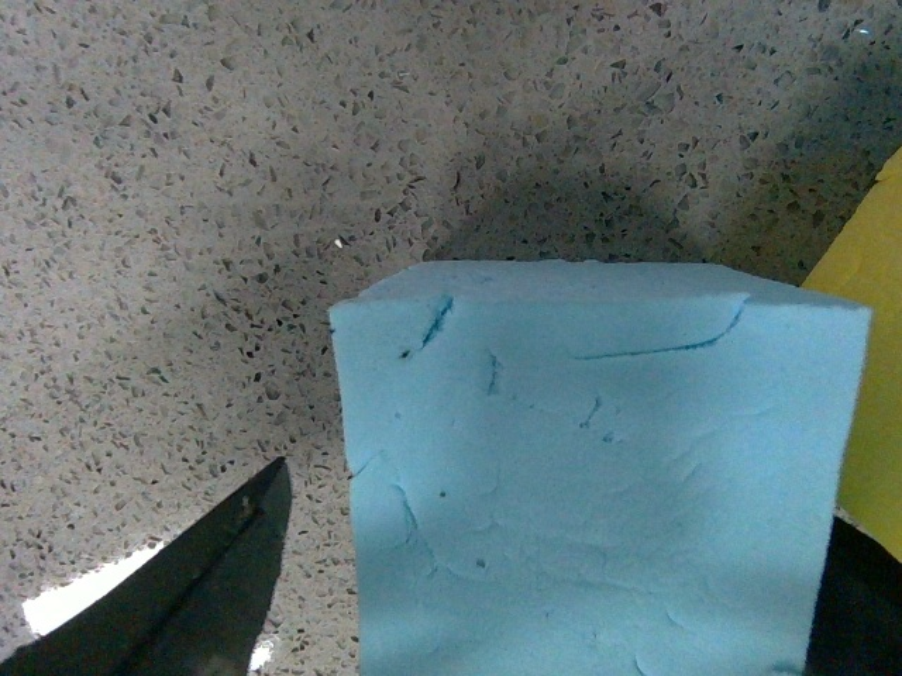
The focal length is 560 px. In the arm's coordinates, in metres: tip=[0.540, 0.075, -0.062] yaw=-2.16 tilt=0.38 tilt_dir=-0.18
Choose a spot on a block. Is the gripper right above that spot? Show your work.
Block: at (599, 480)
Going straight down, the gripper lands at: (495, 470)
Offset right in the image ≈ 0.015 m
Offset up in the image ≈ 0.012 m
Image right, in the arm's axes = (cos(yaw), sin(yaw)) = (cos(-2.16), sin(-2.16)) = (-0.556, -0.831)
Image up, in the arm's axes = (-sin(yaw), cos(yaw)) = (0.831, -0.556)
Move = offset right · image right + offset up · image up = 0.015 · (-0.556, -0.831) + 0.012 · (0.831, -0.556) = (0.002, -0.019) m
Goal = tip + move = (0.540, 0.075) + (0.002, -0.019) = (0.542, 0.056) m
Length of the move = √(0.002² + (-0.019)²) = 0.019 m
Lined up (within 0.02 m)? 0.019 < 0.02, so yes
